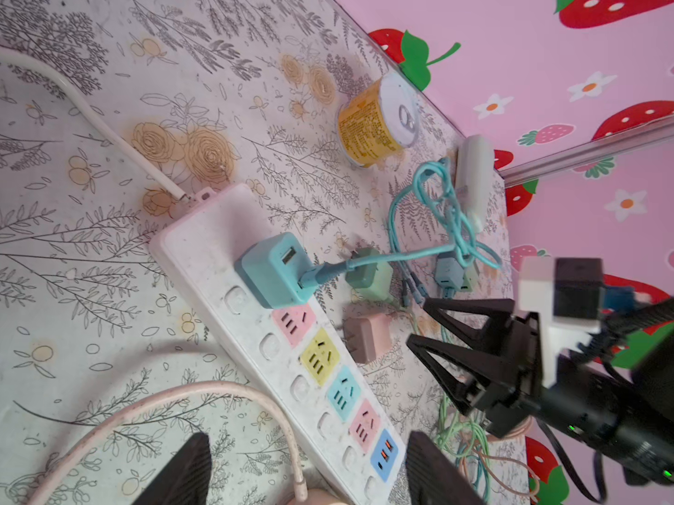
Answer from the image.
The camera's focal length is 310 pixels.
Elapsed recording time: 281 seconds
Q1. What's the range from the camera to pixel (x=650, y=225)? Use inches. Return JSON.
A1. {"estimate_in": 26.3}

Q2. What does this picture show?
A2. A robot gripper reaches over a floral-patterned surface holding a white power strip with colourful sockets, several pastel plugs and cables, and a yellow container, beside a pink strawberry-print backdrop.

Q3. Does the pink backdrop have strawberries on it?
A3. Yes, the pink backdrop is decorated with strawberries.

Q4. The yellow can @ (x=377, y=125) is how far from the camera? Use inches. Return JSON.
A4. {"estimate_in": 13.0}

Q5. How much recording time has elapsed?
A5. The elapsed recording time is 281 seconds.

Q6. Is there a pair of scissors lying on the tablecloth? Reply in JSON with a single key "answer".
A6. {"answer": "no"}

Q7. Which of these is closer to the viewer: pixel (x=347, y=206) or pixel (x=429, y=467)? Return JSON.
A7. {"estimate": "pixel (x=429, y=467)"}

